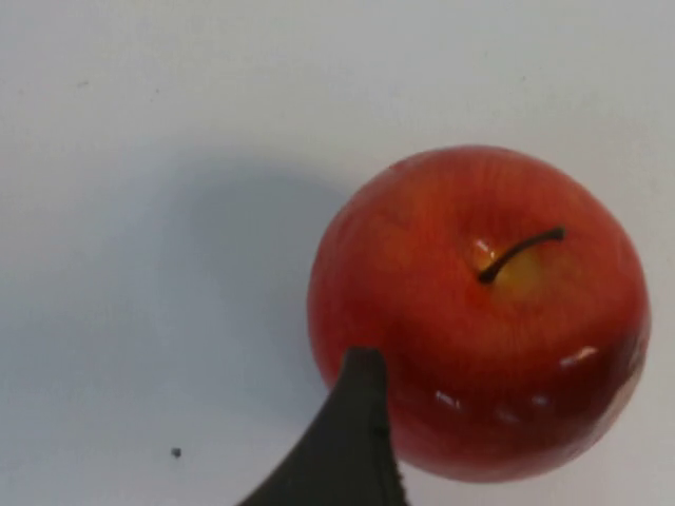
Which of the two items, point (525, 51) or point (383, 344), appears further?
point (525, 51)

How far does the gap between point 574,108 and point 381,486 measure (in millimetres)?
205

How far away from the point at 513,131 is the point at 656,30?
2.90 inches

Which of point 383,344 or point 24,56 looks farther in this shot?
point 24,56

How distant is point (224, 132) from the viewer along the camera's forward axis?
9.23 inches

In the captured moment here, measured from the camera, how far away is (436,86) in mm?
238

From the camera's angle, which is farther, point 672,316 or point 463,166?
point 672,316

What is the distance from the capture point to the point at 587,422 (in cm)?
13.5

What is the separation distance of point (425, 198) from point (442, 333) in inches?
1.34

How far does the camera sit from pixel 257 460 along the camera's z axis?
0.202 meters

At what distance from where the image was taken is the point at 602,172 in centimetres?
22.8

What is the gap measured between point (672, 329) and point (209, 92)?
182 millimetres

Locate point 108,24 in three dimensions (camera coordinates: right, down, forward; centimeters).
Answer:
(-8.7, -9.2, 24.8)

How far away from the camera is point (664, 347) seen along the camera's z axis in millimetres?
209

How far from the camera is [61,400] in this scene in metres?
0.208

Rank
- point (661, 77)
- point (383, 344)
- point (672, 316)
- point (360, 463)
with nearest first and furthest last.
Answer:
point (360, 463)
point (383, 344)
point (672, 316)
point (661, 77)

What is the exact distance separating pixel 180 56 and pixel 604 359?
187 mm

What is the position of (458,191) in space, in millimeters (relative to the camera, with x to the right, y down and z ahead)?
(30, -17, 152)

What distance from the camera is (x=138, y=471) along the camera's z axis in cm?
20.2

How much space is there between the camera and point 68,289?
0.719 feet

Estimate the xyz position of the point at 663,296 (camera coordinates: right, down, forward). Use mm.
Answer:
(110, 12, 214)

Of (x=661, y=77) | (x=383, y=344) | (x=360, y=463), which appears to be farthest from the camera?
(x=661, y=77)

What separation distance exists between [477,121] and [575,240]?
10.0 cm
